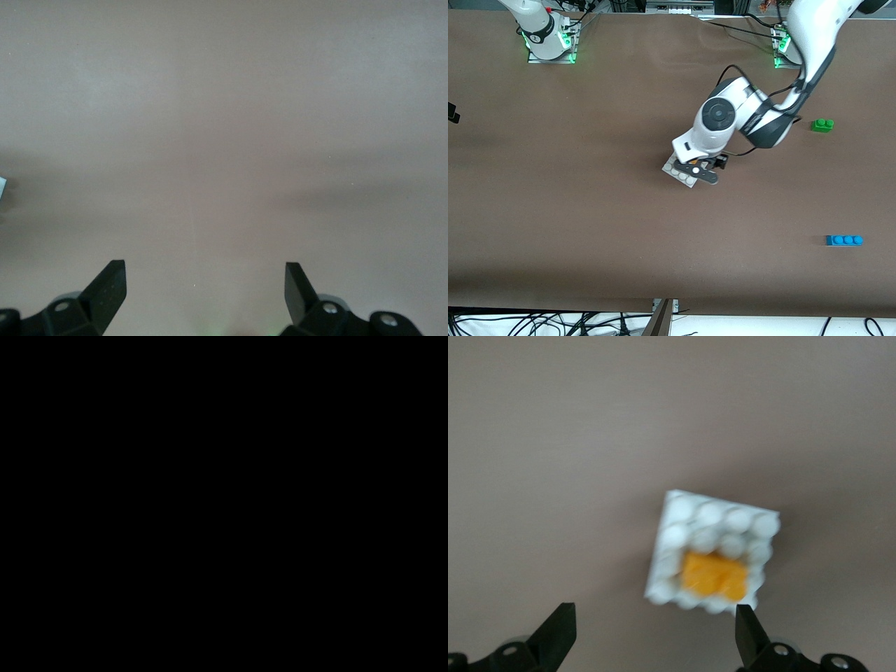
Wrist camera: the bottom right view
The remaining forward travel before the fingers are even with the yellow block at pixel (714, 575) is 116 millimetres.
To bring the tool in line with the yellow block at pixel (714, 575), nudge it right.
